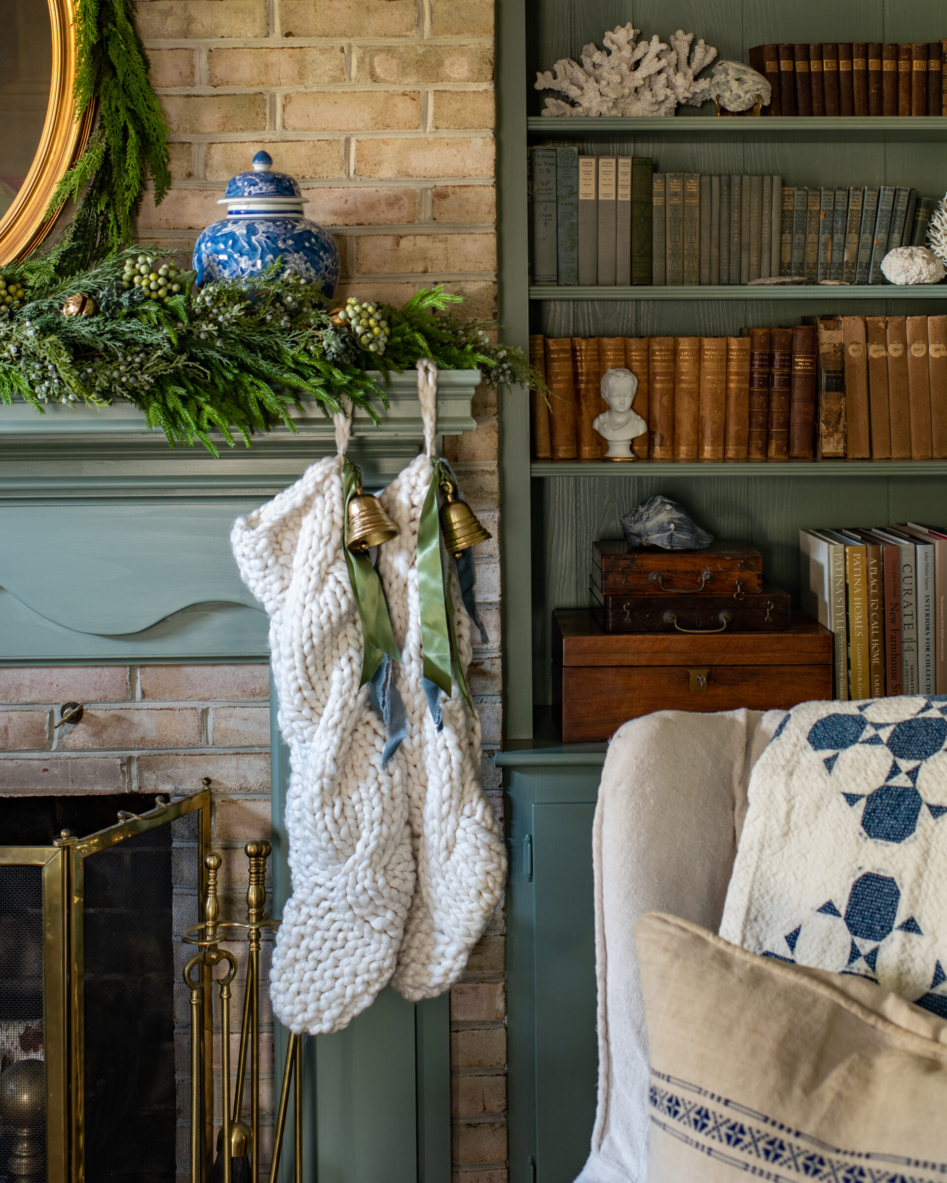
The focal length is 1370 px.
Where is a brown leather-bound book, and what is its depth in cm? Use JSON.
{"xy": [919, 388], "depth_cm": 204.4}
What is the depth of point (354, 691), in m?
1.761
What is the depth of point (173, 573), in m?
1.871
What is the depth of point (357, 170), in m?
1.855
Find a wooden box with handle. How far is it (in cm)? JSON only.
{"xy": [678, 672], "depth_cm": 192.0}
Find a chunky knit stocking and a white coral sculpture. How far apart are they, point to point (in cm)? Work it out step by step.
Chunky knit stocking: at (436, 755), depth ≈ 178.9 cm
White coral sculpture: at (630, 75), depth ≈ 203.4 cm
Gap in the image plane ≈ 102.0 cm
Depth gap = 203.4 − 178.9 = 24.5 cm
Straight-line distance = √(gap in the image plane² + depth gap²) = √(102.0² + 24.5²) = 104.9 cm
